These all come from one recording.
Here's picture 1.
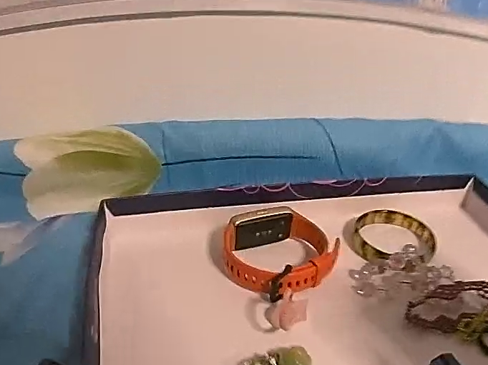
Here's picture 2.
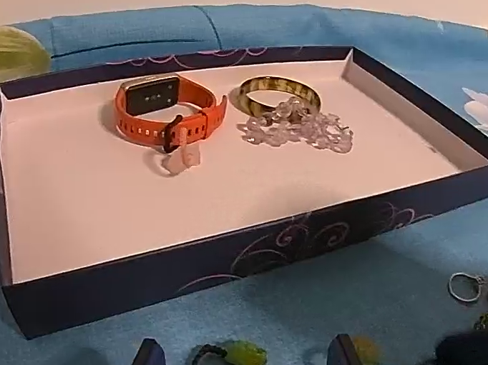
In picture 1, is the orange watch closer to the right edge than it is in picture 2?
yes
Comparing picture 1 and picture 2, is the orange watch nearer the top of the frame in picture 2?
yes
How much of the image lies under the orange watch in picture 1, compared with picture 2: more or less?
less
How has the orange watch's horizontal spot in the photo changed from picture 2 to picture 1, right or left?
right
